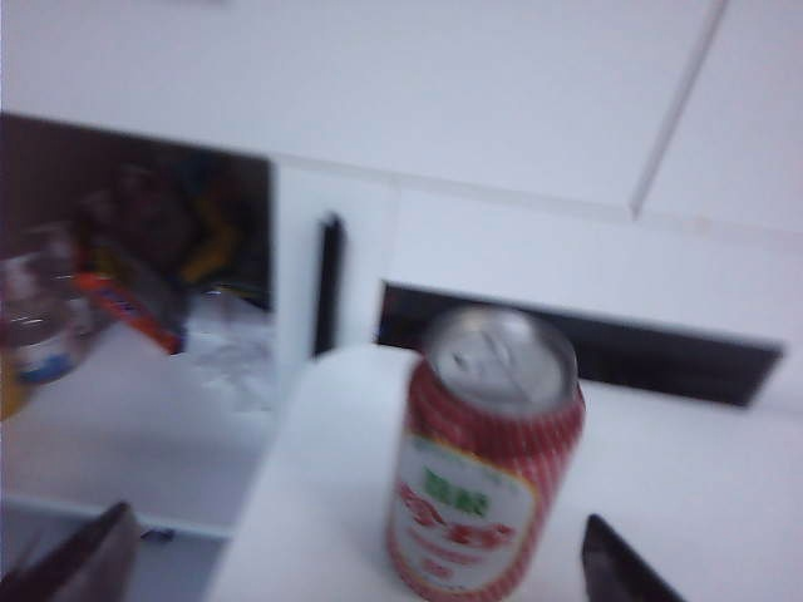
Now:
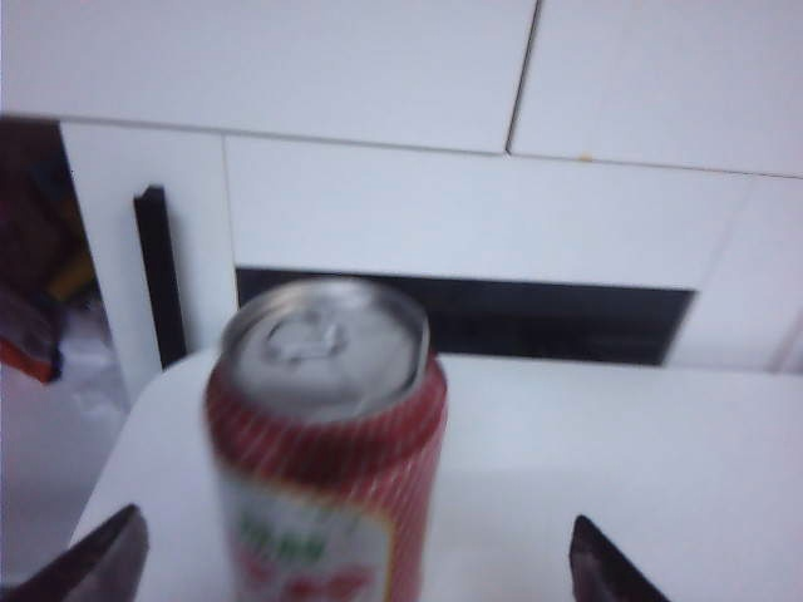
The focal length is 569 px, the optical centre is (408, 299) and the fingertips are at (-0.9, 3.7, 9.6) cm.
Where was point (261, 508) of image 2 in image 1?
[442, 469]
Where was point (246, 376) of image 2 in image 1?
[443, 373]
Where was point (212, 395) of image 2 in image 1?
[416, 382]
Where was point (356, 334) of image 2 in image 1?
[521, 356]
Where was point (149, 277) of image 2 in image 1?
[322, 285]
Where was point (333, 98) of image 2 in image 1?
[490, 155]
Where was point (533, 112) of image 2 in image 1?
[662, 178]
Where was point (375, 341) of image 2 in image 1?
[535, 364]
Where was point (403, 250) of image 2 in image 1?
[526, 285]
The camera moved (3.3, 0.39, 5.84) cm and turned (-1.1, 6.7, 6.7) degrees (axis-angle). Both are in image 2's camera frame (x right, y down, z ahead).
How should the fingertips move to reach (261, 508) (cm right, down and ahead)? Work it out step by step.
Same point in image 1: (442, 469)
Lens distortion: small
Without the rotation = (442, 469) rotated by (1.1, -6.7, -6.7) degrees = (394, 456)
Parallax in x = 394 − 261 = 133 px
Pixels from centre = 394 − 408 = -14 px
Depth = (focal length × move right − pixels from centre × move ahead) / parallax = (569 × 3.3 − (-14) × 5.84) / 133 = (1877.7 − (-81.76)) / 133 = 1959.46 / 133 = 14.7 cm
Right of the camera = (x − centre x) × depth / focal length = (261 − 408) × 14.7 / 569 = -3.8 cm
Down from the camera = (y − centre y) × depth / focal length = (508 − 299) × 14.7 / 569 = 5.4 cm
From the fingertips = (right, down, depth) − fingertips = (-3.8, 5.4, 14.7) − (-0.9, 3.7, 9.6) = (-2.9, 1.7, 5.1) cm
Between the fingers? no
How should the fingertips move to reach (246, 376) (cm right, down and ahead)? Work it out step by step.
Same point in image 1: (443, 373)
Lens distortion: small
Without the rotation = (443, 373) rotated by (1.1, -6.7, -6.7) degrees = (384, 361)
Parallax in x = 384 − 246 = 138 px
Pixels from centre = 384 − 408 = -24 px
Depth = (focal length × move right − pixels from centre × move ahead) / parallax = (569 × 3.3 − (-24) × 5.84) / 138 = (1877.7 − (-140.16)) / 138 = 2017.86 / 138 = 14.6 cm
Right of the camera = (x − centre x) × depth / focal length = (246 − 408) × 14.6 / 569 = -4.2 cm
Down from the camera = (y − centre y) × depth / focal length = (376 − 299) × 14.6 / 569 = 2.0 cm
From the fingertips = (right, down, depth) − fingertips = (-4.2, 2.0, 14.6) − (-0.9, 3.7, 9.6) = (-3.3, -1.7, 5.0) cm
Between the fingers? no
